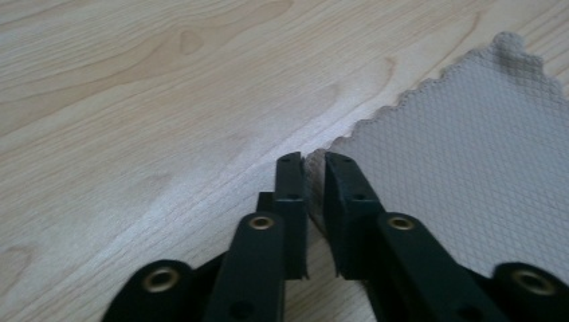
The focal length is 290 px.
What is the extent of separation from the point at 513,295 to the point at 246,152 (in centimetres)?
9.2

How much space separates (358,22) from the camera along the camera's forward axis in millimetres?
152

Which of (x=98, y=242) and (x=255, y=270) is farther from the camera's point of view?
(x=98, y=242)

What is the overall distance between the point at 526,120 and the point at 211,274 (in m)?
0.150

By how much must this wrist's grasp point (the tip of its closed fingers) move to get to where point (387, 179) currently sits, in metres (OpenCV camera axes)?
(0.026, 0.000, -0.011)

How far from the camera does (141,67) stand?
133 millimetres

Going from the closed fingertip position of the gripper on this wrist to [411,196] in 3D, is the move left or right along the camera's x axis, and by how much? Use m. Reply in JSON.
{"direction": "right", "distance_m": 0.033}

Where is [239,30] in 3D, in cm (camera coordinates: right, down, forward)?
(-2.2, -6.5, 14.5)

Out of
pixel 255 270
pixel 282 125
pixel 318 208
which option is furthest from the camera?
pixel 282 125

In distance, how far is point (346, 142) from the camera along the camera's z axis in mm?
120

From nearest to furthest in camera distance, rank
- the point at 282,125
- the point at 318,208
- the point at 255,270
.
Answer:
1. the point at 255,270
2. the point at 318,208
3. the point at 282,125

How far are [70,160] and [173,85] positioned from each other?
0.051 m

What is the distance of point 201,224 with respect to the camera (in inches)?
4.19

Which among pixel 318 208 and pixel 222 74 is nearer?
pixel 318 208

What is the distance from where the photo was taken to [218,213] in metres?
0.108

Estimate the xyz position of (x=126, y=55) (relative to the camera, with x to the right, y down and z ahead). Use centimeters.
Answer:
(-7.3, -4.9, 13.5)

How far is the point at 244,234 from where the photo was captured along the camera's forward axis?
6.5 cm

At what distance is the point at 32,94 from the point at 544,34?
25.3cm

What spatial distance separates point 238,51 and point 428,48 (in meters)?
0.096

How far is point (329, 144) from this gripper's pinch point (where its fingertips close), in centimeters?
1.6

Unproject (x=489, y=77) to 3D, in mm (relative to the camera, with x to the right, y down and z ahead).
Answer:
(100, -41, 140)

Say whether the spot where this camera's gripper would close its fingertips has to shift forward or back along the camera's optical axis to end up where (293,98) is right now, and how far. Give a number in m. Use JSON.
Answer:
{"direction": "forward", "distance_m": 0.018}

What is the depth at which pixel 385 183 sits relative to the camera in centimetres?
10.0

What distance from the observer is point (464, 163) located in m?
0.121

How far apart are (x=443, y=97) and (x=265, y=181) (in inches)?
3.63

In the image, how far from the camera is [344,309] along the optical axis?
98mm

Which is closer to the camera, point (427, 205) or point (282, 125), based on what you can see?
point (427, 205)
